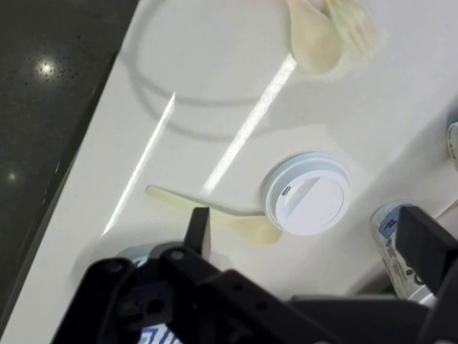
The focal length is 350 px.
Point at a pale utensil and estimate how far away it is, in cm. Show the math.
Position in the image: (315, 36)
Opposite edges: (291, 38), (338, 33)
Span in the image = √((338 − 291)² + (38 − 33)²) = 47 px
Actual span ≈ 3.7 cm
Depth = focal length × actual span ÷ span in the image = 350 × 3.7 ÷ 47 = 27.6 cm
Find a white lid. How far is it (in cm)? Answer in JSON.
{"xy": [307, 188], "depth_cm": 34.9}
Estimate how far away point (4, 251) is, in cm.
151.7
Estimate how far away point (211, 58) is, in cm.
26.8
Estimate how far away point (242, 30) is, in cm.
26.0
